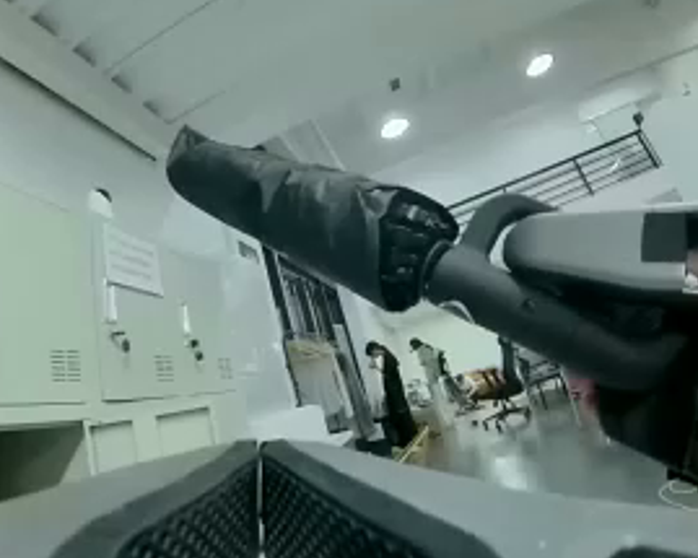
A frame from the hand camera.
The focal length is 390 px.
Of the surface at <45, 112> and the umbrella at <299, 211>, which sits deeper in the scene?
surface at <45, 112>
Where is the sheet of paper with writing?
The sheet of paper is on a locker door at the left.
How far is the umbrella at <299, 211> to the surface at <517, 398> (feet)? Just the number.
19.3
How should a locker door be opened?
Unlock it if needed, then pull gently.
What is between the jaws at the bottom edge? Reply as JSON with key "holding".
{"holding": null}
